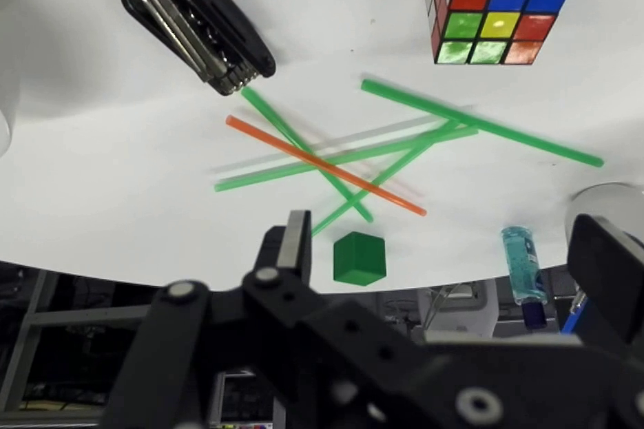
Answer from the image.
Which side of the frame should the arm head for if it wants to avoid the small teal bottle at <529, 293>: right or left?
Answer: left
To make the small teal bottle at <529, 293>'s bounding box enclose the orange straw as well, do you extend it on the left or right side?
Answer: left
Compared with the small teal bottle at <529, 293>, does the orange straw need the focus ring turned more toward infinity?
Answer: no
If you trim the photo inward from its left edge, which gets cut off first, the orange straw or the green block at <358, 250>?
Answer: the orange straw
